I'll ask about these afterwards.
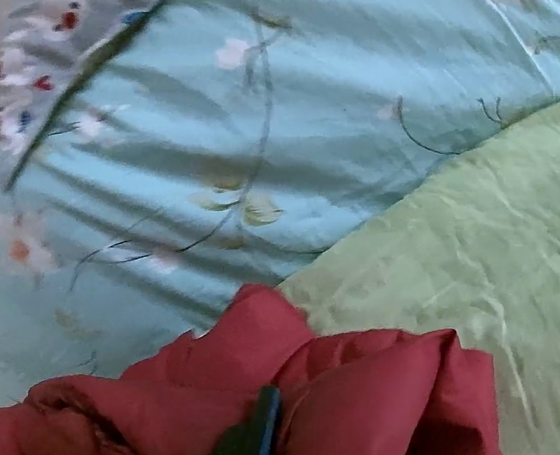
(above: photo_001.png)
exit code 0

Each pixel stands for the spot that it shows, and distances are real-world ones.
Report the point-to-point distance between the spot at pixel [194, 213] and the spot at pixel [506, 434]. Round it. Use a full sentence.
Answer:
The distance from the spot at pixel [194, 213] to the spot at pixel [506, 434] is 29cm.
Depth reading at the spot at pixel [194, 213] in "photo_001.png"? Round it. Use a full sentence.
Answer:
Seen from the camera, the spot at pixel [194, 213] in "photo_001.png" lies at a depth of 32cm.
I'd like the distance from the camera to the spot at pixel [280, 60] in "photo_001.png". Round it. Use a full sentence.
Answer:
The distance from the camera to the spot at pixel [280, 60] in "photo_001.png" is 27cm.
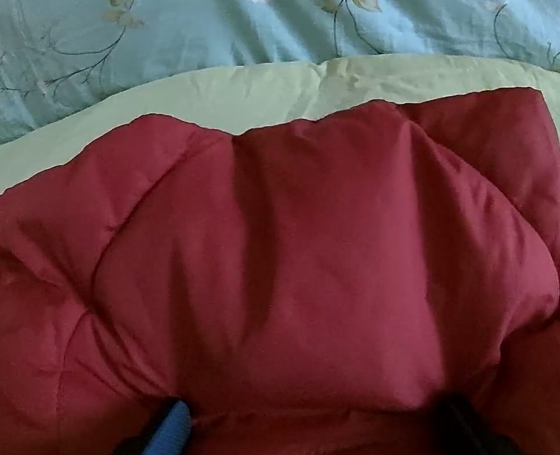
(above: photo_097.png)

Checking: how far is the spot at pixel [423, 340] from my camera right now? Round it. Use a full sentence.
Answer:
The range from the camera to the spot at pixel [423, 340] is 9cm.
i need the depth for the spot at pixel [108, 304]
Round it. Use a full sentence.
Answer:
The spot at pixel [108, 304] is at a depth of 11cm.
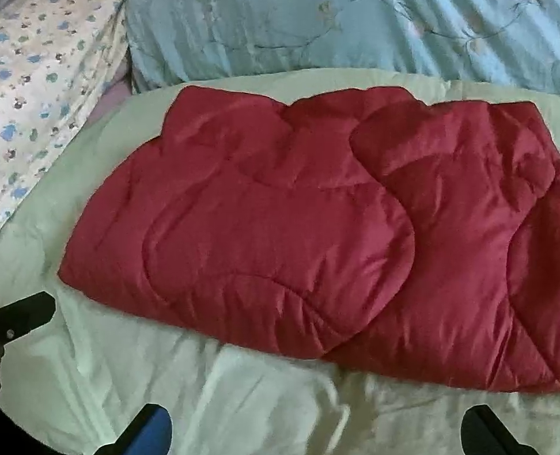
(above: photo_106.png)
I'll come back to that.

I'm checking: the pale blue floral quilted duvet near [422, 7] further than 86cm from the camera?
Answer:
nope
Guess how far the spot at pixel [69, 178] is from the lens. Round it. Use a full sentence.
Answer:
The spot at pixel [69, 178] appears at a camera distance of 64cm.
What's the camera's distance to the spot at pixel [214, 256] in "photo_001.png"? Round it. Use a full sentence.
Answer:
The scene depth at the spot at pixel [214, 256] in "photo_001.png" is 34cm.
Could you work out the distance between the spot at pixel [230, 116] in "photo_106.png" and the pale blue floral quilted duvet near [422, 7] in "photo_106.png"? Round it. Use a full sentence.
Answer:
The distance separating the spot at pixel [230, 116] in "photo_106.png" and the pale blue floral quilted duvet near [422, 7] in "photo_106.png" is roughly 42cm.
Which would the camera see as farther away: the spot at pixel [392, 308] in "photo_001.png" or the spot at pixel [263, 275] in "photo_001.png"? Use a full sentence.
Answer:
When the spot at pixel [392, 308] in "photo_001.png" and the spot at pixel [263, 275] in "photo_001.png" are compared by camera distance, the farther is the spot at pixel [263, 275] in "photo_001.png".
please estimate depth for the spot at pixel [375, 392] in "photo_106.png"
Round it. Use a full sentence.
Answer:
Judging by eye, the spot at pixel [375, 392] in "photo_106.png" is 22cm from the camera.
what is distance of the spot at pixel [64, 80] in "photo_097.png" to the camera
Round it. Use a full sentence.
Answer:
Seen from the camera, the spot at pixel [64, 80] in "photo_097.png" lies at a depth of 42cm.
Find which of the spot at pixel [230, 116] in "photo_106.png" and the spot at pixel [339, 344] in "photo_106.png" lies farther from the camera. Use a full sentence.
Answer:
Given the spot at pixel [230, 116] in "photo_106.png" and the spot at pixel [339, 344] in "photo_106.png", the farther one from the lens is the spot at pixel [230, 116] in "photo_106.png".
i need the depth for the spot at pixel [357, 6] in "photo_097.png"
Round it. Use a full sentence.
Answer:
The camera is separated from the spot at pixel [357, 6] in "photo_097.png" by 33cm.
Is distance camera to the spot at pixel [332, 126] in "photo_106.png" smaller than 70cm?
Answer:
yep
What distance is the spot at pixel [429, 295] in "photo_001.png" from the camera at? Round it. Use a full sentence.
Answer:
The camera sees the spot at pixel [429, 295] in "photo_001.png" at a depth of 23cm.
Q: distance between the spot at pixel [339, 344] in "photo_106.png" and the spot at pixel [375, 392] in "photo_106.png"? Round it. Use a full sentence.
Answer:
The Euclidean distance from the spot at pixel [339, 344] in "photo_106.png" to the spot at pixel [375, 392] in "photo_106.png" measures 5cm.
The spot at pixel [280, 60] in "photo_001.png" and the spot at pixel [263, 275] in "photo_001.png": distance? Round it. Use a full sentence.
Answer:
Measured in 3D, the distance from the spot at pixel [280, 60] in "photo_001.png" to the spot at pixel [263, 275] in "photo_001.png" is 20cm.
